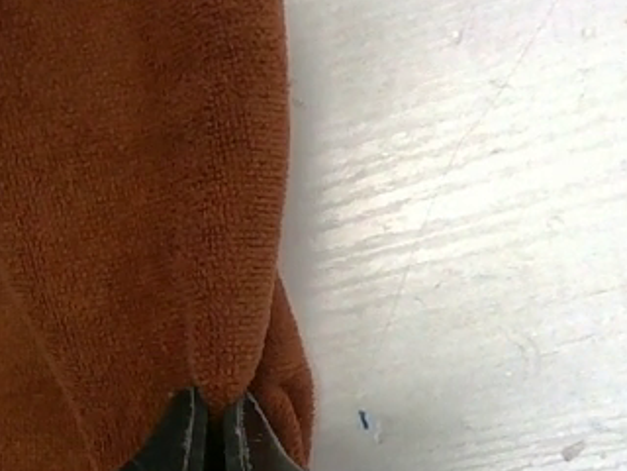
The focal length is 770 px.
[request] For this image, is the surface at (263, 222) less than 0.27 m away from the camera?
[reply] Yes.
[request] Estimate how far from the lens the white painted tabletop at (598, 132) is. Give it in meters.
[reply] 0.171
